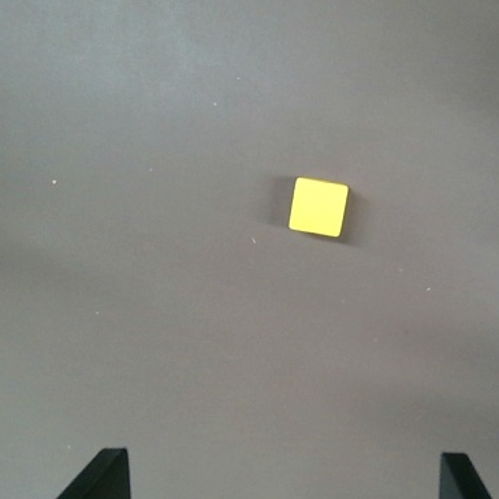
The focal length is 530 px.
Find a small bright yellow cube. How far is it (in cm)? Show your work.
Pixel: (319, 198)
Edge pixels: (314, 232), (322, 181)
Size in the image = sqrt((322 - 314)**2 + (232 - 181)**2) = 52 px
Actual size ~ 4.9 cm
Distance = focal length * actual size / size in the image = 530 * 4.9 / 52 = 49.9 cm
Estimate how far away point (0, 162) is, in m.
0.56
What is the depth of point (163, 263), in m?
0.57
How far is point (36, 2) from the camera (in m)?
0.52
